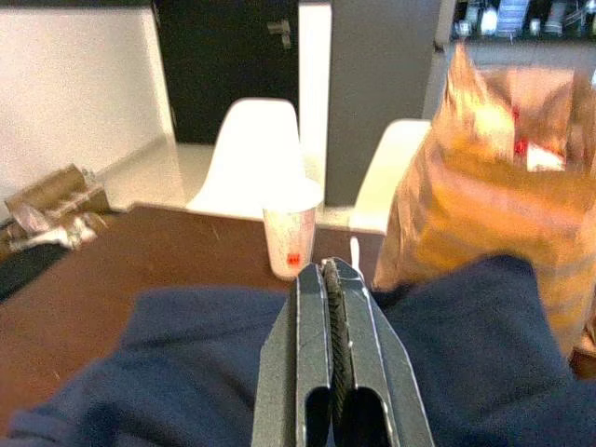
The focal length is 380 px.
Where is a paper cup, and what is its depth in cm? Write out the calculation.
Position in the image: (291, 207)
Edge pixels: (264, 229), (314, 229)
Size in the image = 314 - 264 = 50 px
Actual size ≈ 6.5 cm
Depth = focal length · actual size / size in the image = 380 · 6.5 / 50 = 49.4 cm
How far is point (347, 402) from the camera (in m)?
0.068
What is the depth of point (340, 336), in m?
0.077
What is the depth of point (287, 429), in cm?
6.2
